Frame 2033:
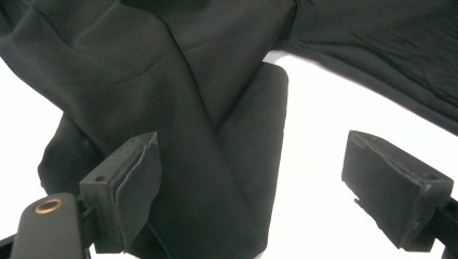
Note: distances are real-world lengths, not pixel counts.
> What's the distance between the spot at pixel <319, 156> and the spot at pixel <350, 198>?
2.9 centimeters.
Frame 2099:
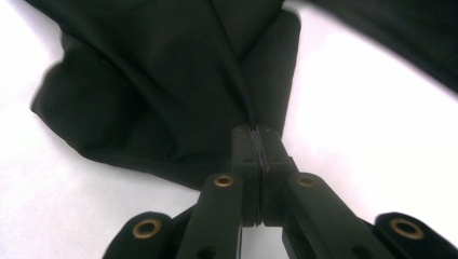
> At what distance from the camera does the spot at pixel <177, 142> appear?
9.8 centimeters.
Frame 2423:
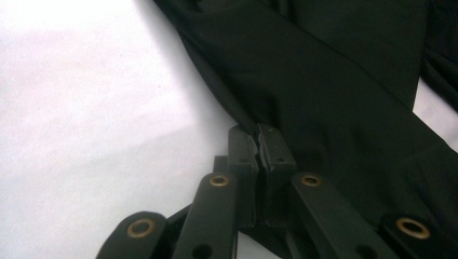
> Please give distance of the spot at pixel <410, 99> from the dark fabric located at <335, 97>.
7.5 centimeters.
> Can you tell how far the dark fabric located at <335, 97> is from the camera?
14.7 centimeters.
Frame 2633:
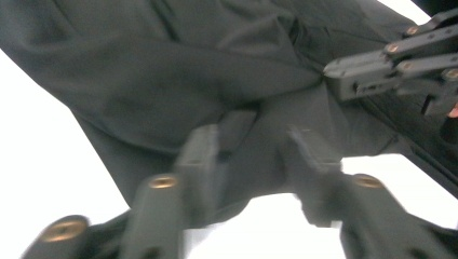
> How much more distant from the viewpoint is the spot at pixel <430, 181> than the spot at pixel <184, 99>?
7.3 centimeters.
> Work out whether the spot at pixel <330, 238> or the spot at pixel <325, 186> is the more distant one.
The spot at pixel <330, 238>.
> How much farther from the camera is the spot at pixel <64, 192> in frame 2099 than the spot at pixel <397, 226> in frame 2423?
4.3 centimeters.
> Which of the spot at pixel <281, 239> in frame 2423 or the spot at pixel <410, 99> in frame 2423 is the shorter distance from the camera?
The spot at pixel <281, 239> in frame 2423.
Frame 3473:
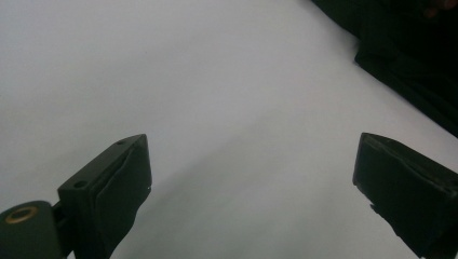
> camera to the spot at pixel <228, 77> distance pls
17.2 centimeters.
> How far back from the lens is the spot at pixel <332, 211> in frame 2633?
7.3 centimeters.
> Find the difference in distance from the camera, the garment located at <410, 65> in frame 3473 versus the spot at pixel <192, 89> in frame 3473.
6.4 centimeters.
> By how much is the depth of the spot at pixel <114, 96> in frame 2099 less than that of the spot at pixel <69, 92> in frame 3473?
4.2 centimeters.
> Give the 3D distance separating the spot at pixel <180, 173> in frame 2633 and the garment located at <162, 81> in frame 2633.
6.4 centimeters.
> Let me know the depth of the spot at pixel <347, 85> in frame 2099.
15.2 centimeters.
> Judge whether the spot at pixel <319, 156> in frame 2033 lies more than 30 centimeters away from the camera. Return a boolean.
False
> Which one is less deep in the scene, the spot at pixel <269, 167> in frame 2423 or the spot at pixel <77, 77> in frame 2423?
The spot at pixel <269, 167> in frame 2423.
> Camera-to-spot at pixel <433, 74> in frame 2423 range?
18.0 centimeters.
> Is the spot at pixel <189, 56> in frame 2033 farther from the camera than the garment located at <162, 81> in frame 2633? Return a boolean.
True
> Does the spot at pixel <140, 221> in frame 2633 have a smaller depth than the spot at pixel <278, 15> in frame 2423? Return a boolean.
True
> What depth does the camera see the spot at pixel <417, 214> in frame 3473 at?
6.6 centimeters.
